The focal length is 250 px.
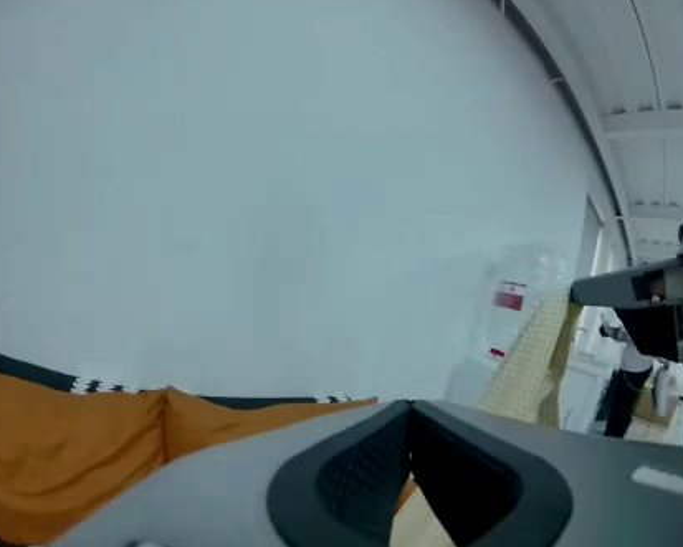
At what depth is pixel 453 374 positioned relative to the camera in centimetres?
98.5

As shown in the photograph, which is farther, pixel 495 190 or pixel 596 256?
pixel 596 256

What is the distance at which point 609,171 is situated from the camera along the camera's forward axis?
1530 millimetres

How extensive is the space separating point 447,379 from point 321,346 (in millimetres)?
630

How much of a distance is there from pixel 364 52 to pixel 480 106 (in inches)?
22.74

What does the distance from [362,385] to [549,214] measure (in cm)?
151.8

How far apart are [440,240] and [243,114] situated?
2.416 feet

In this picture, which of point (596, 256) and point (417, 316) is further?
point (596, 256)

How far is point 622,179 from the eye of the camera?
1674 mm

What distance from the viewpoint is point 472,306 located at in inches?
39.14

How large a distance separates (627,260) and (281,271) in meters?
6.05

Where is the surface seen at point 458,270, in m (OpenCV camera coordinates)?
(0.468, -0.015, 0.933)

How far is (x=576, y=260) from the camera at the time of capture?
4.961ft

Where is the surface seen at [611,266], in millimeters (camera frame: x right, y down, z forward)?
(4359, -145, 2623)

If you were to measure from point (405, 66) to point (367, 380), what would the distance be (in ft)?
3.64

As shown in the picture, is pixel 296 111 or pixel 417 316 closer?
pixel 296 111

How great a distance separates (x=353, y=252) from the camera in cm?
74.7

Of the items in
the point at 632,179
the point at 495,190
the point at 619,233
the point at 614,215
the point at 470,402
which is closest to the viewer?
the point at 470,402

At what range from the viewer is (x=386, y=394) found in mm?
864

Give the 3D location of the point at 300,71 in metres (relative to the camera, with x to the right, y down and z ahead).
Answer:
(-0.143, -0.556, 0.610)

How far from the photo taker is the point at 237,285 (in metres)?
0.64

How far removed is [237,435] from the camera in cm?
49.5

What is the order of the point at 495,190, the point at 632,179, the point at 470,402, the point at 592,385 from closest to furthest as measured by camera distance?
the point at 470,402, the point at 495,190, the point at 592,385, the point at 632,179
